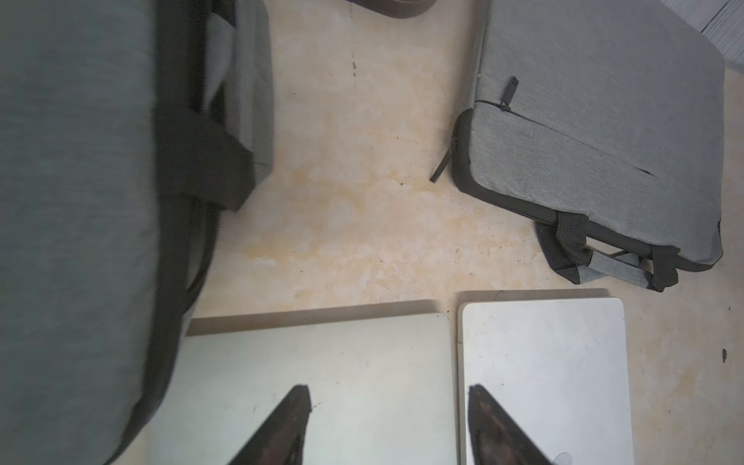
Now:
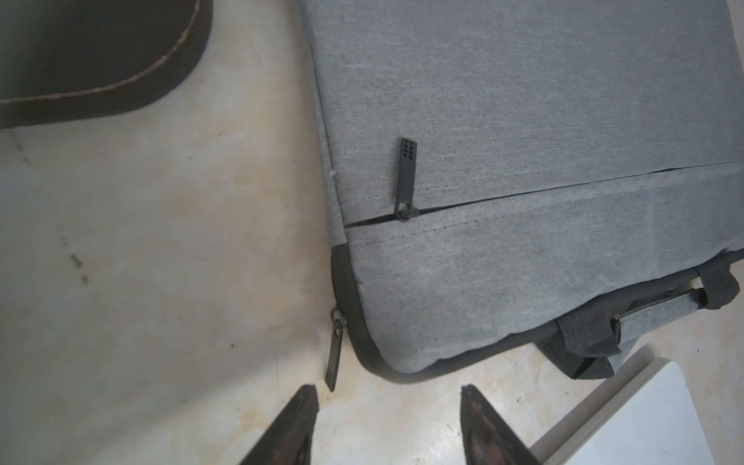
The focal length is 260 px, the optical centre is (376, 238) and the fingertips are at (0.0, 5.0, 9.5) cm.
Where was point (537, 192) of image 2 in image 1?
[568, 137]
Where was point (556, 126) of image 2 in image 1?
[589, 113]
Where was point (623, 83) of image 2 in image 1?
[635, 114]
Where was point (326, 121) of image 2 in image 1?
[482, 53]
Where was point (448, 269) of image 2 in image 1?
[512, 149]
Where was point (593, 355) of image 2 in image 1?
[570, 253]
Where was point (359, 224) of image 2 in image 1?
[483, 101]
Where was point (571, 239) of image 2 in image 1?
[579, 173]
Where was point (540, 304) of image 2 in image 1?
[552, 192]
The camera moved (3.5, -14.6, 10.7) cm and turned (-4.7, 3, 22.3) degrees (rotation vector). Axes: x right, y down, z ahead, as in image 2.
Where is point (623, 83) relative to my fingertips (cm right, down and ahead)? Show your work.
In image 1: (635, 114)
Lens distortion: small
With the camera's turn undone = (635, 114) rotated by (4.7, -3, -22.3) degrees = (553, 4)
Disparity in y = 4 - 83 = -79 px
Pixels from centre = 4 - 238 = -234 px
Depth = (focal length × move down - pixels from centre × move ahead) / disparity = (260 × (-14.6) - (-234) × 10.7) / (-79) = (-3796 - (-2503.8)) / (-79) = -1292.2 / (-79) = 16.4 cm
Right of the camera ≈ 15.6 cm
Down from the camera ≈ -9.2 cm
From the fingertips = (right, down, depth) - fingertips = (15.6, -9.2, 16.4) - (0.0, 5.0, 9.5) = (15.6, -14.2, 6.9) cm
Between the fingers? no
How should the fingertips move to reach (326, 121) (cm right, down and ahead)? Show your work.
In image 1: (482, 53)
Lens distortion: small, but non-square pixels can throw off triangulation
Depth by eye ≈ 10.9 cm
Right of the camera ≈ -2.1 cm
Down from the camera ≈ -4.6 cm
From the fingertips = (right, down, depth) - fingertips = (-2.1, -4.6, 10.9) - (0.0, 5.0, 9.5) = (-2.1, -9.6, 1.4) cm
Between the fingers? no
